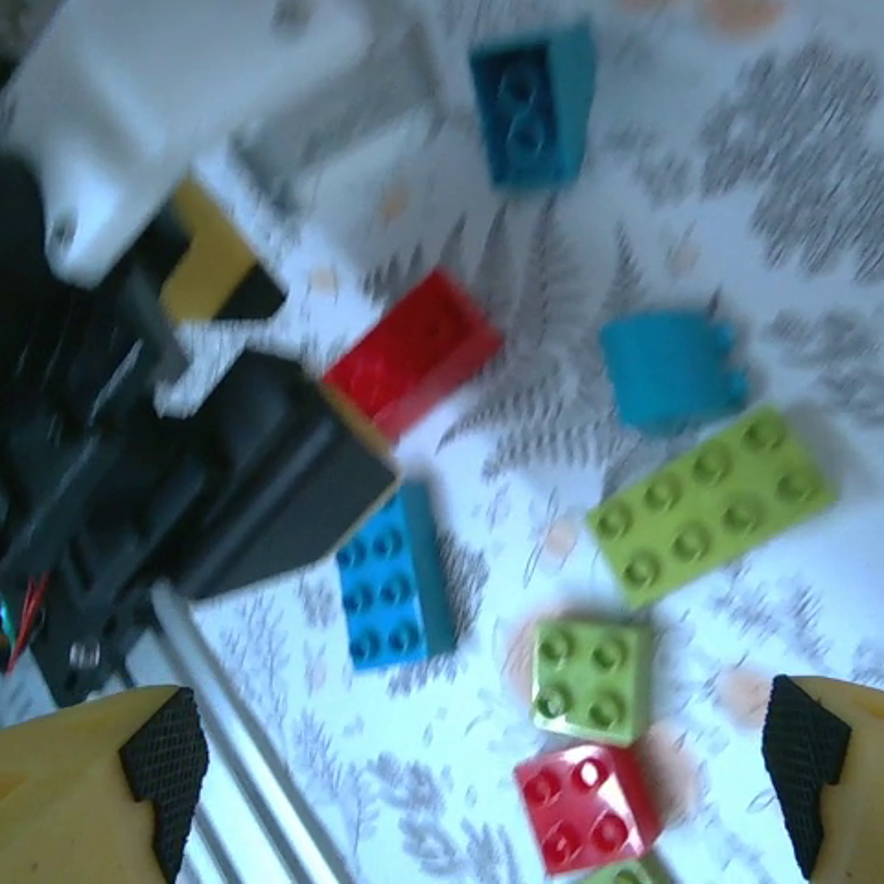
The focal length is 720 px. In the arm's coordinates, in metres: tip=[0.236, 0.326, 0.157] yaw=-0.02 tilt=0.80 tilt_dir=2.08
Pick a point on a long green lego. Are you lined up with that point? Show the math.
Long green lego: at (713, 503)
Spot straight below the gripper: (700, 651)
Gap right in the image ~ 0.011 m
Gap up in the image ~ 0.041 m
Image right, in the arm's axes = (cos(yaw), sin(yaw)) = (cos(-0.02), sin(-0.02)) = (1.000, -0.020)
Image up, in the arm's axes = (-sin(yaw), cos(yaw)) = (0.020, 1.000)
Move = gap right * image right + gap up * image up = 0.011 * (1.000, -0.020) + 0.041 * (0.020, 1.000) = (0.012, 0.041) m
Goal = tip + move = (0.236, 0.326) + (0.012, 0.041) = (0.248, 0.367) m
Length of the move = sqrt(0.012**2 + 0.041**2) = 0.043 m
Lined up (within 0.02 m)? 0.043 >= 0.02, so no
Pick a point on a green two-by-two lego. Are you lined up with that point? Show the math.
Green two-by-two lego: at (592, 676)
Spot straight below the gripper: (700, 651)
Gap right in the image ~ -0.028 m
Gap up in the image ~ -0.007 m
Image right, in the arm's axes = (cos(yaw), sin(yaw)) = (cos(-0.02), sin(-0.02)) = (1.000, -0.020)
Image up, in the arm's axes = (-sin(yaw), cos(yaw)) = (0.020, 1.000)
Move = gap right * image right + gap up * image up = -0.028 * (1.000, -0.020) + (-0.007) * (0.020, 1.000) = (-0.028, -0.006) m
Goal = tip + move = (0.236, 0.326) + (-0.028, -0.006) = (0.208, 0.320) m
Length of the move = sqrt((-0.028)**2 + (-0.006)**2) = 0.029 m
Lined up (within 0.02 m)? 0.029 >= 0.02, so no
